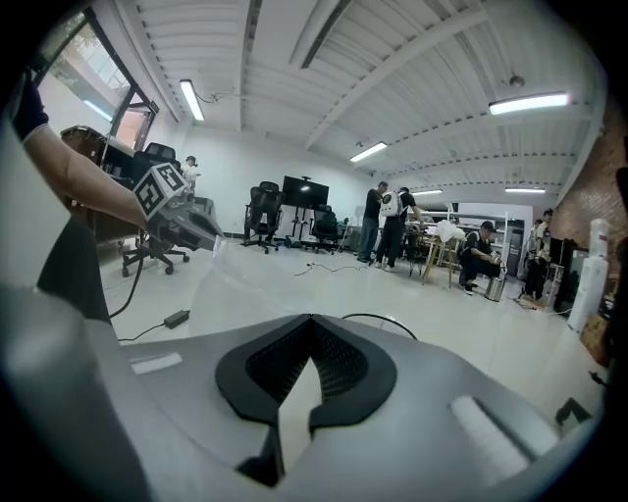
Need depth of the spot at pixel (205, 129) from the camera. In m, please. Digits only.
2.752
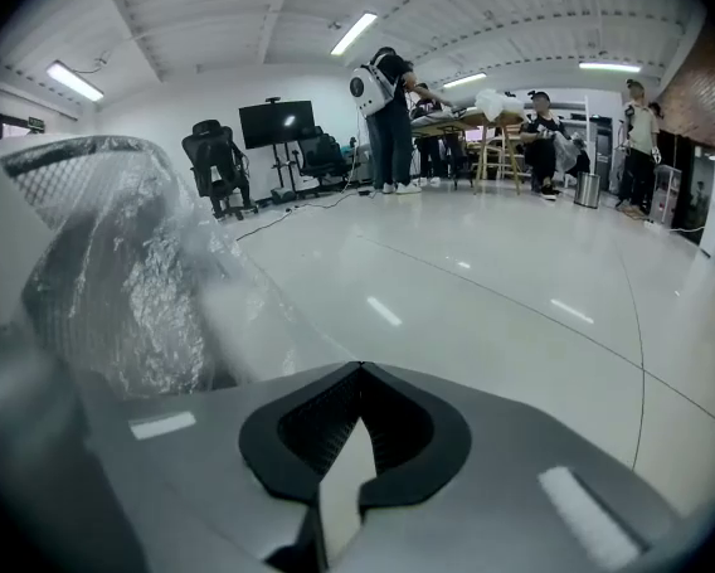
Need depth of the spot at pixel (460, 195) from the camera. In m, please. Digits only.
1.390
